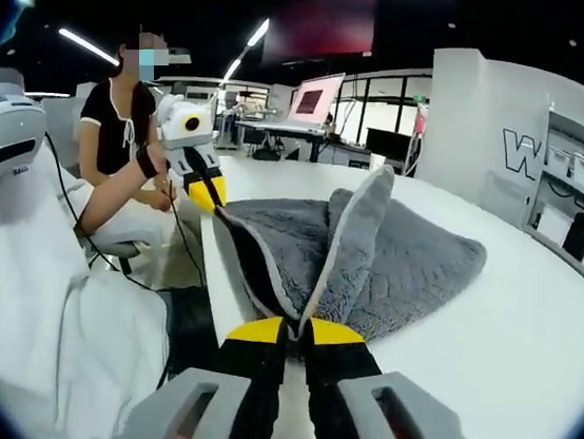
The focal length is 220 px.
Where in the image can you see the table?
(510,355)

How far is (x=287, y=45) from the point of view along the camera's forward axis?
0.749 m

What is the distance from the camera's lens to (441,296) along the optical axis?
17.5cm

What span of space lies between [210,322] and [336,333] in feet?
0.977

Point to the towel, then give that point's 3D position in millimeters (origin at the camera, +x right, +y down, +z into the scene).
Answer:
(384,260), at (95, 42, 213)

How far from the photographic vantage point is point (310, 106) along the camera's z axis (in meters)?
0.831

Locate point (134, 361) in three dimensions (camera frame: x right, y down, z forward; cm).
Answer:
(-17.5, 15.9, 16.2)

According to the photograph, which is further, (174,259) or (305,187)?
(174,259)

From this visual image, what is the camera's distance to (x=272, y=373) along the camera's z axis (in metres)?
0.073

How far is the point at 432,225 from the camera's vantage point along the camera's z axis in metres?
0.329

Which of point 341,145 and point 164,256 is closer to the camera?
point 164,256

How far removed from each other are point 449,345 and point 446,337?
0.010 meters

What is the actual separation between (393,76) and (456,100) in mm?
1968

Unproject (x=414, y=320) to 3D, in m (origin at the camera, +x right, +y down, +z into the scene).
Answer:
(0.103, 0.084, 0.152)

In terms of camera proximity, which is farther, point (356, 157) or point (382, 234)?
point (356, 157)

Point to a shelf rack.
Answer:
(573, 202)

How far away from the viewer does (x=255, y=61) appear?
4.334 m

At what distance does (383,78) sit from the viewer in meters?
3.522

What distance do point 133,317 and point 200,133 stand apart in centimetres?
26.8

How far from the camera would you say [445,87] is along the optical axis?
6.275 feet
